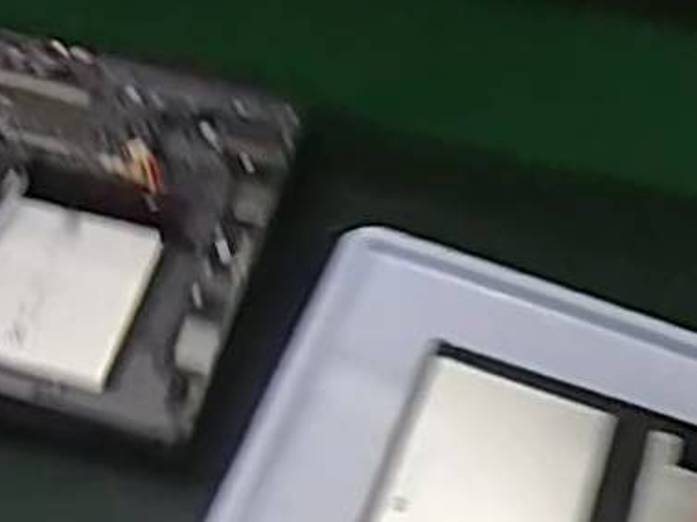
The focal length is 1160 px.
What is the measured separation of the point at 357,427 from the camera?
47.9 centimetres

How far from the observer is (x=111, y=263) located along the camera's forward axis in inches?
19.52

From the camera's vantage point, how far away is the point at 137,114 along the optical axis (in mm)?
530

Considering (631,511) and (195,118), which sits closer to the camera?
(631,511)

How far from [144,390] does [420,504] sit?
0.117 metres

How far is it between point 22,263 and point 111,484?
0.098 metres

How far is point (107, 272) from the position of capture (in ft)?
1.618

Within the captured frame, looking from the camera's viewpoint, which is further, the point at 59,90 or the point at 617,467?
the point at 59,90

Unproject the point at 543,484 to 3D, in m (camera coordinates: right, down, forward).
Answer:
(0.076, 0.086, 0.460)

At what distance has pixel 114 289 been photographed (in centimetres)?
49.0

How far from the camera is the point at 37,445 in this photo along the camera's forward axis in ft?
1.605

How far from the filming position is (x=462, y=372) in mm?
486

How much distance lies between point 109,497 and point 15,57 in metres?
0.208

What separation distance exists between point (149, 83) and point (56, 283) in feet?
0.357

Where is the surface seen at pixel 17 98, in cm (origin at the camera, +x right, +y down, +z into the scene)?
(-15.2, -7.5, 53.2)

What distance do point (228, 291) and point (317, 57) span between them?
47.2 centimetres

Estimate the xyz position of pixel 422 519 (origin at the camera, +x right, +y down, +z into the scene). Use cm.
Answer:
(2.8, 9.8, 45.6)

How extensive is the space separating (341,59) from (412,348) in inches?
18.55

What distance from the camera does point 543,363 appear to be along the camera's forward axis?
0.485 metres

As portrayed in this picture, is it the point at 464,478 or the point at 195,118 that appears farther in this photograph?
the point at 195,118

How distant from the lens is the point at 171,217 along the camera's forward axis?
508 millimetres
